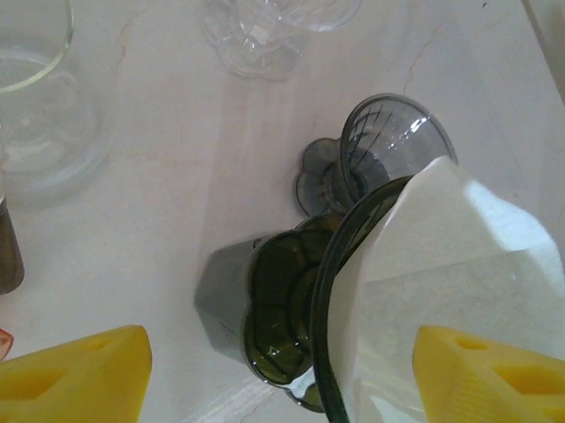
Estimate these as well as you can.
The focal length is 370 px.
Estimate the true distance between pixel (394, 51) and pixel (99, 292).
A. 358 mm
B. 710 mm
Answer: A
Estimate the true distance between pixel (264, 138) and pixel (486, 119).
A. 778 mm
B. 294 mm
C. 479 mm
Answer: B
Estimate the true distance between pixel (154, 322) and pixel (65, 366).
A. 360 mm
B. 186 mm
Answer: B
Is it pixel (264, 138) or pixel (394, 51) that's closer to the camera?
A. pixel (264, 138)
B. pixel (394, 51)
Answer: A
